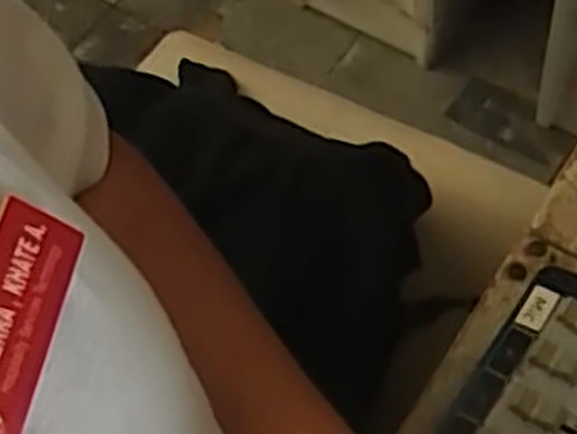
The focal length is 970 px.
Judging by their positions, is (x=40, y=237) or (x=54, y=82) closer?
(x=40, y=237)

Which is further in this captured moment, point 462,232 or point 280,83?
point 280,83

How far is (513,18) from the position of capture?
1460mm

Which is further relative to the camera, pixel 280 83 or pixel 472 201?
pixel 280 83

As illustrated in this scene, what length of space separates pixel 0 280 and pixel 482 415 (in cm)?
26.9

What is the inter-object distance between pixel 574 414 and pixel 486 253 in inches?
17.38

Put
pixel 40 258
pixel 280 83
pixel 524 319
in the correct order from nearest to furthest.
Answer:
pixel 40 258
pixel 524 319
pixel 280 83

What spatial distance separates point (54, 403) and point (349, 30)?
149.4cm

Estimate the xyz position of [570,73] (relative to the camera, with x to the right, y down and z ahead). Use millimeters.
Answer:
(398, -202, 1361)

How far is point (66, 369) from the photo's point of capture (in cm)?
22.5

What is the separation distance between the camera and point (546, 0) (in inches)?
55.25

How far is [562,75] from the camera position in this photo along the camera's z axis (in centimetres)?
138.0

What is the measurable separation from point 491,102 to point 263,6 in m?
0.44

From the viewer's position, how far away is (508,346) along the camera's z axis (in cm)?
44.5

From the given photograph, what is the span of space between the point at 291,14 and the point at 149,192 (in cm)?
134.7

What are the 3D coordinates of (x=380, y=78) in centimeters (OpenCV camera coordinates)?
(15.6, -23.3, 163.5)

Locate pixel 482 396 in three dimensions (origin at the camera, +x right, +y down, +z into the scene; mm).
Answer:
(88, 81, 437)

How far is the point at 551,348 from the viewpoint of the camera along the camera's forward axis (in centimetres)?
43.2

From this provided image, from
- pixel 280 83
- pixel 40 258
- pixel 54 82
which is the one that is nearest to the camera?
pixel 40 258

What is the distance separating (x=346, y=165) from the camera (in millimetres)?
683

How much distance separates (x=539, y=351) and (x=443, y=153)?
20.16 inches

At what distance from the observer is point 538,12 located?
142.5cm

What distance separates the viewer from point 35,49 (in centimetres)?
36.9
